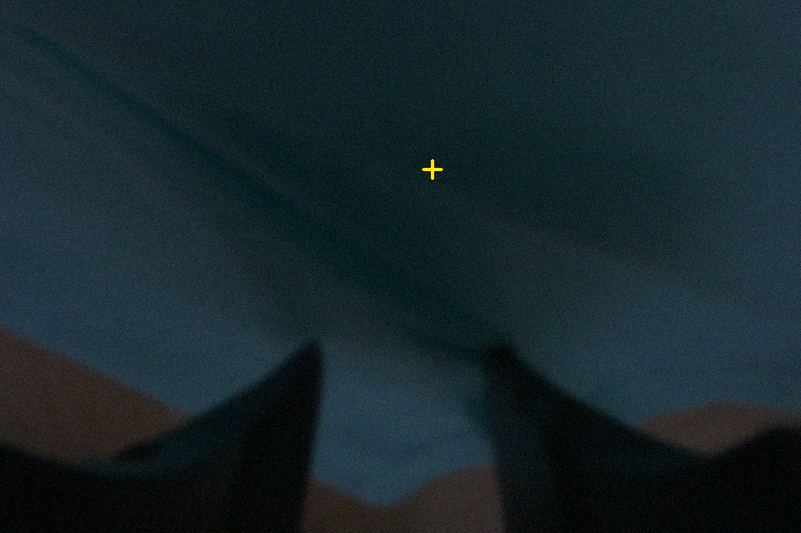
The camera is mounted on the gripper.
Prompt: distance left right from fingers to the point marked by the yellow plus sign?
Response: My estimate is 0.006 m right.

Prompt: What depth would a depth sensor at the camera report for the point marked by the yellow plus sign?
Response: Its depth is about 0.102 m.

